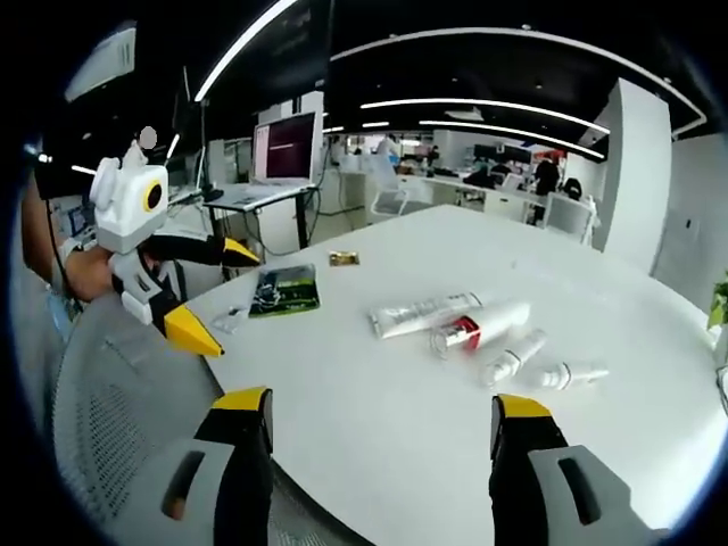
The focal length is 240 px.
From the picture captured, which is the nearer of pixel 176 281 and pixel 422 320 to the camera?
pixel 422 320

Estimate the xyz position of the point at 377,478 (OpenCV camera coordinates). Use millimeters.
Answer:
(-1, 158, 151)

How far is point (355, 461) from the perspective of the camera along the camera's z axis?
0.542ft

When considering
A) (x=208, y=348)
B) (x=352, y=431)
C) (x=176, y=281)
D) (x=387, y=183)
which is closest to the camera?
(x=208, y=348)

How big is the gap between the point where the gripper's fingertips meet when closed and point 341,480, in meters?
0.11

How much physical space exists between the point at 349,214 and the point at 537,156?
4.26 m

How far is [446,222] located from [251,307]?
27.48 inches

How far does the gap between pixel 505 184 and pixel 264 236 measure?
122.84 inches

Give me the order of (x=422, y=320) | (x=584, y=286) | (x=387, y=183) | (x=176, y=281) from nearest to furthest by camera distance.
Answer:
1. (x=422, y=320)
2. (x=584, y=286)
3. (x=176, y=281)
4. (x=387, y=183)

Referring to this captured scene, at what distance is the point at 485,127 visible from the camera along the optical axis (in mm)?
4231

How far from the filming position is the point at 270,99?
527mm

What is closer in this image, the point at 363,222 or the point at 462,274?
the point at 462,274

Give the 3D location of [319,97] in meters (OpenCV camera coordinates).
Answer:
(-1.197, -3.771, 3.627)

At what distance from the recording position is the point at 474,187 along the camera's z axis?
2.19m

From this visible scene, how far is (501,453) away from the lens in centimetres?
6.2

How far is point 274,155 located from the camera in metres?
0.69

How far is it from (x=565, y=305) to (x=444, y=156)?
5.41 metres

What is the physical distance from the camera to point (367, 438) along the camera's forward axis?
0.610 ft

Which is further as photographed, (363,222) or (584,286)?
(363,222)

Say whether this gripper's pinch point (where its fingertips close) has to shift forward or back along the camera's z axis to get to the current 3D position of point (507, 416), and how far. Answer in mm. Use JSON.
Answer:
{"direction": "back", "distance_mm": 52}

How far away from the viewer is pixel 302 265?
0.48 m

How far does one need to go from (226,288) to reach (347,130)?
5.57 metres

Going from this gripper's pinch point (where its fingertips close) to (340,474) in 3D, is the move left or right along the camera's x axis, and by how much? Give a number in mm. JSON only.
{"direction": "left", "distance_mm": 43}

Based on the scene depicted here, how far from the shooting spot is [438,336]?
278 mm

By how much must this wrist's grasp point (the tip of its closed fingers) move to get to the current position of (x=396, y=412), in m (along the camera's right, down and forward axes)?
(0.006, 0.068, 0.084)

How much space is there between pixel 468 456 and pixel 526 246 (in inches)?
27.24

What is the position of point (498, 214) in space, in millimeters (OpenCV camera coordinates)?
(1173, -695, 2081)
